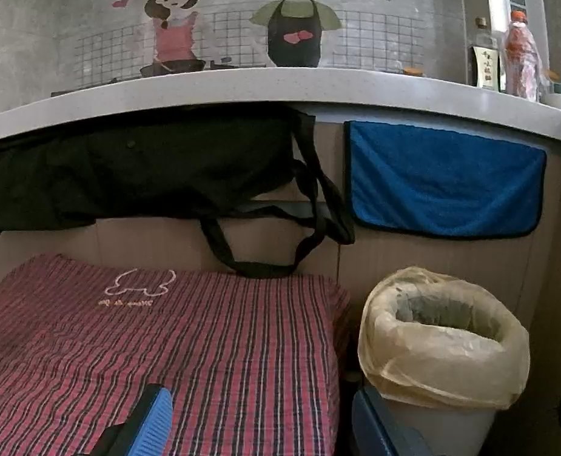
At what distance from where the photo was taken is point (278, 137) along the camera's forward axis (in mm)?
563

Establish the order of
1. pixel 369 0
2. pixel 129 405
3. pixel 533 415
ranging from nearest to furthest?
pixel 129 405, pixel 533 415, pixel 369 0

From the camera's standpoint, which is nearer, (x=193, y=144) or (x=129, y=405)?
(x=129, y=405)

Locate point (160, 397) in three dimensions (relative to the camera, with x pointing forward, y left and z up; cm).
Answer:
(10.0, 3.6, -5.1)

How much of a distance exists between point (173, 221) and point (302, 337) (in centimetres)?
31.9

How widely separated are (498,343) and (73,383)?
493mm

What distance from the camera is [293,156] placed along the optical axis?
572mm

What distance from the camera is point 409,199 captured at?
563 mm

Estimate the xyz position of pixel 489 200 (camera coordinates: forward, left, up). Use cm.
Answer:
(55.0, -34.5, 5.8)

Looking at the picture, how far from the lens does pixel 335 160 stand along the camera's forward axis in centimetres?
57.3

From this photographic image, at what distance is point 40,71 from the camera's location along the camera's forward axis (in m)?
1.011

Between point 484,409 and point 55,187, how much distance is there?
0.770 m

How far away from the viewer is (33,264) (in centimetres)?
60.2

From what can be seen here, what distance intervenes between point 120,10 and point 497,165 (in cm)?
120.9

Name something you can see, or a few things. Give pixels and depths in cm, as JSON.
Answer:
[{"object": "yellowish plastic bag", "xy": [441, 368], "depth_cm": 38.4}, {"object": "black bag", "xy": [137, 174], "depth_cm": 57.7}, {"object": "red plaid cloth", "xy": [76, 368], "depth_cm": 34.4}, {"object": "blue towel", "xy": [447, 181], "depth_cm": 55.1}, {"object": "grey trash bin", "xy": [431, 410], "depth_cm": 39.2}]

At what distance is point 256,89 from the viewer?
533 mm

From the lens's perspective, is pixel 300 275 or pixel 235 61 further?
pixel 235 61

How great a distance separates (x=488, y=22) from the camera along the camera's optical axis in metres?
0.755
